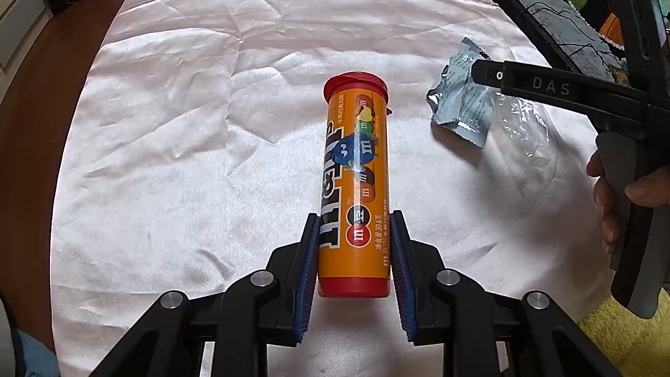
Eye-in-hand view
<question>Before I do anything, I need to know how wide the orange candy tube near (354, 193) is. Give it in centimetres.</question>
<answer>I'd say 2.6 cm.</answer>
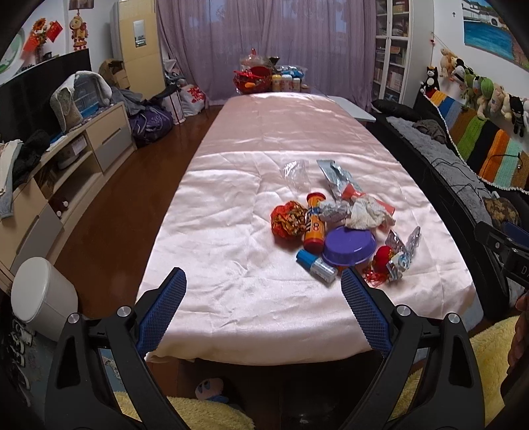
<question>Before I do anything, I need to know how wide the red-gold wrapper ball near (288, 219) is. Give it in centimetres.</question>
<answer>I'd say 4.8 cm.</answer>
